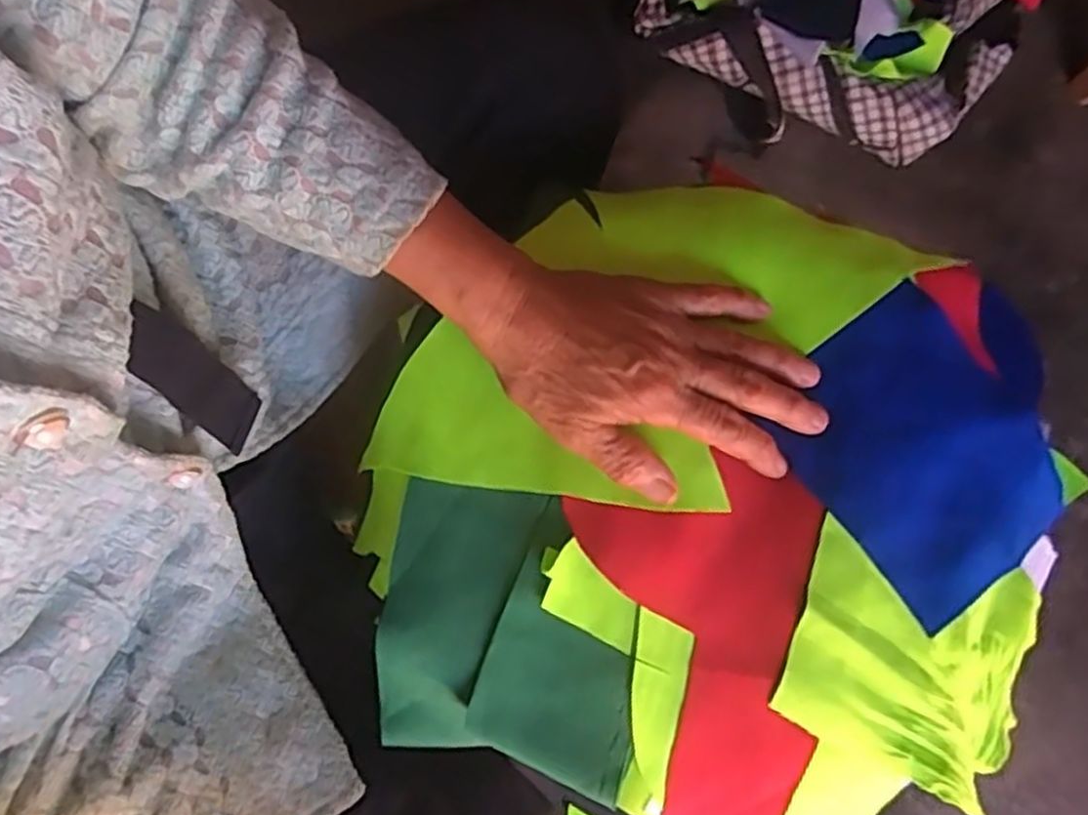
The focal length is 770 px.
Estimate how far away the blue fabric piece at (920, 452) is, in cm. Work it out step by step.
Edges: (827, 338), (1019, 567)
Physical size ≈ 15.2 cm
Apparent size = √((1019 - 827)² + (567 - 338)²) = 299 px
Distance = focal length · physical size / apparent size = 770 · 15.2 / 299 = 39.1 cm
